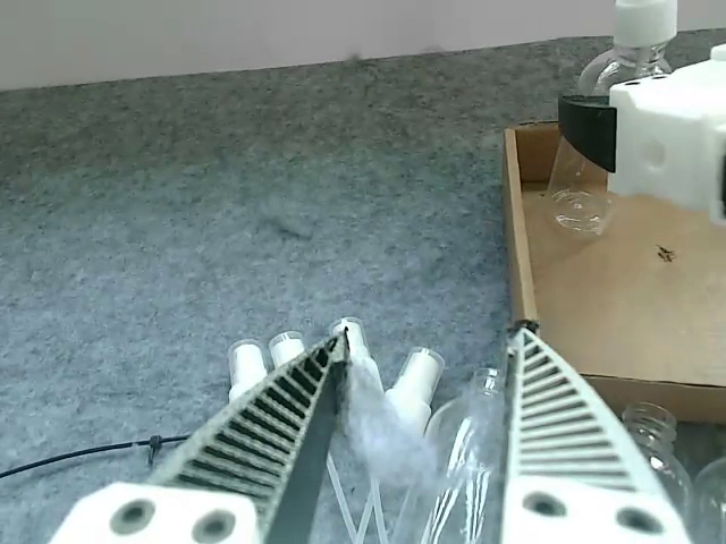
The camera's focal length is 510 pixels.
(1) camera to the loose spray tops located at (418,373) distance pls
Solution: 22.8cm
(2) Is pixel (534,325) set back farther from the camera than pixel (233,213)?
Solution: no
(3) Where along the depth axis is pixel (324,61), counting from the camera?
Solution: 42.3cm
(4) I'm checking: pixel (110,58) further than 90cm from the camera?
Solution: no
(5) Estimate depth: pixel (380,64).
Solution: 41.1cm
(6) Pixel (16,404) — depth?
Solution: 26.1cm
